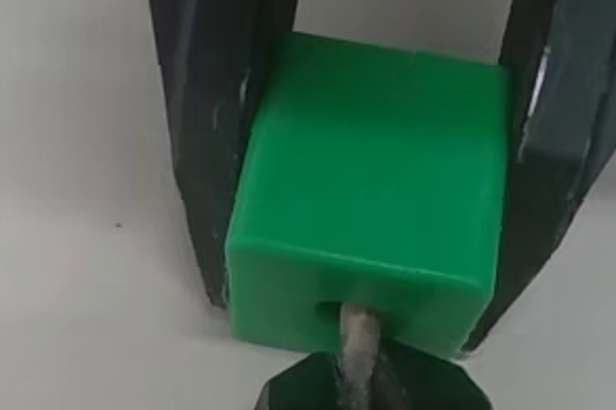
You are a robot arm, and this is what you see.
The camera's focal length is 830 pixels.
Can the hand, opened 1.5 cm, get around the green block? no
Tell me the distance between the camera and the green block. approximately 8.8 cm
